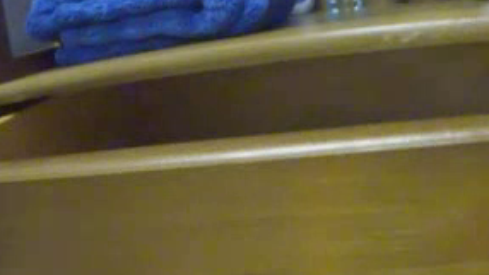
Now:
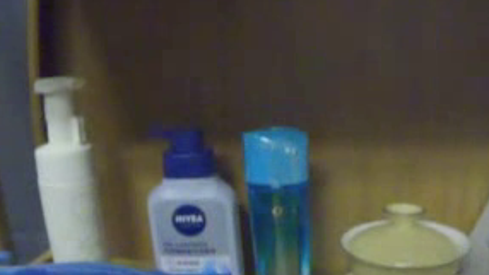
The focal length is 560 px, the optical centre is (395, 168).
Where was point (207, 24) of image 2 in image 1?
out of view
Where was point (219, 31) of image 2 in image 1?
out of view
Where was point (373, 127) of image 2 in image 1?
out of view
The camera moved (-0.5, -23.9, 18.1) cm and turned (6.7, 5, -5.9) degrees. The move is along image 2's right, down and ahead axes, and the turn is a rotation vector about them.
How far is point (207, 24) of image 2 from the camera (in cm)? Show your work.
Same point in image 1: out of view, so can't triangulate
Depth by eye ≈ 40.1 cm
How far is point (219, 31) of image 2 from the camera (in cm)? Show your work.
Same point in image 1: out of view, so can't triangulate
Depth by eye ≈ 40.2 cm
